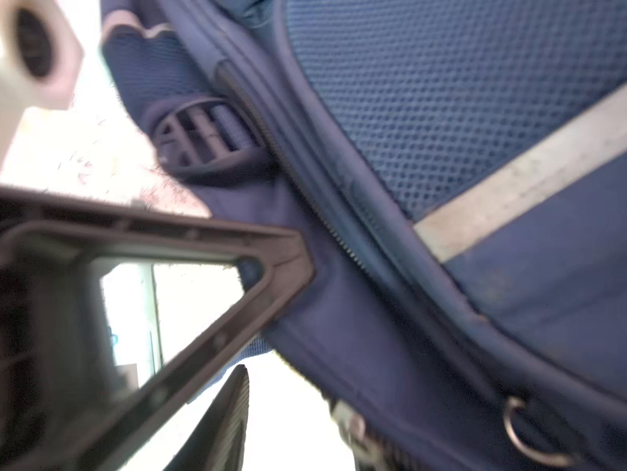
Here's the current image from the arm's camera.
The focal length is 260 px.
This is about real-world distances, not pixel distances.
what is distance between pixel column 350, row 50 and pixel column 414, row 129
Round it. roughly 3 cm
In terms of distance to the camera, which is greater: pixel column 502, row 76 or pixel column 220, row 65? pixel column 220, row 65
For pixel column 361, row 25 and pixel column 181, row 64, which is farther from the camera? pixel column 181, row 64
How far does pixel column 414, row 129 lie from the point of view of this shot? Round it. roughly 6 cm
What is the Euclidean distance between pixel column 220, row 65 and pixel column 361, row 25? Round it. roughly 5 cm
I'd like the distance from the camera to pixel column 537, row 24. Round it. roughly 6 cm
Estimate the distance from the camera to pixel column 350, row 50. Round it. roughly 7 cm
